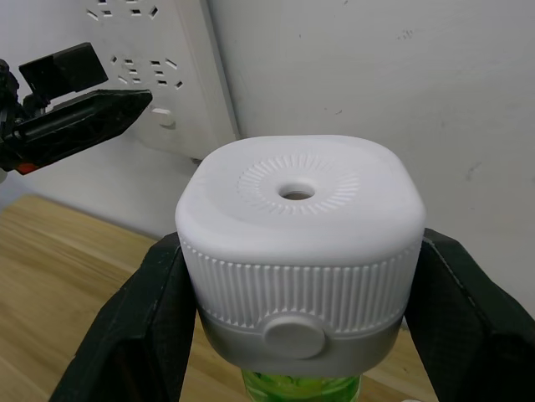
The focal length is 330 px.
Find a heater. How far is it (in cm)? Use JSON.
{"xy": [297, 243], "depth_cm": 6.1}
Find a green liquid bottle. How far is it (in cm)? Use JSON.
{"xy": [300, 388], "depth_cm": 8.3}
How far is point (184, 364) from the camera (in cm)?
7.4
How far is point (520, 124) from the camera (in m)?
0.17
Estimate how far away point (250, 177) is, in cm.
8.4
